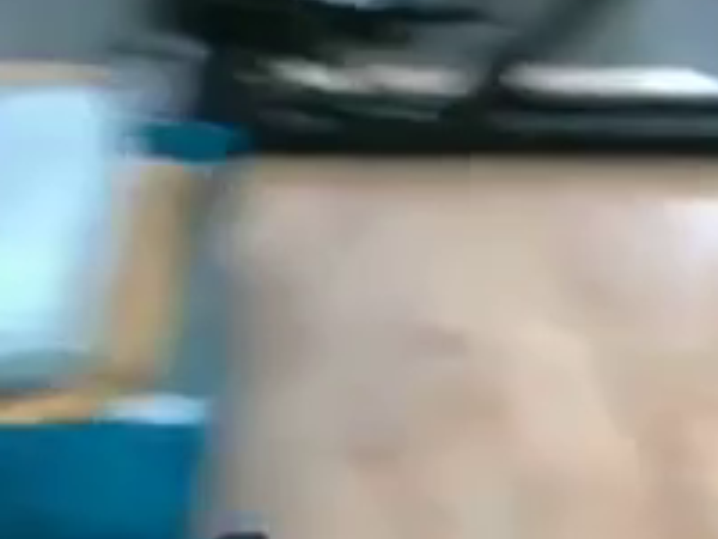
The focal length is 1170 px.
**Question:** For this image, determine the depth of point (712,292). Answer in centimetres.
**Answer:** about 56.7 cm

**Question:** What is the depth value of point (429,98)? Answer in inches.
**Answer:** about 29.0 in

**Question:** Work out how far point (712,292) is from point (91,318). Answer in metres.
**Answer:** about 0.321 m

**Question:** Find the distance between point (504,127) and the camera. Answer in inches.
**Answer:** about 28.1 in

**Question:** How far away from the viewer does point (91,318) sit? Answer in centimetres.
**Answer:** about 37.8 cm

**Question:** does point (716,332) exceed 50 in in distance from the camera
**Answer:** no

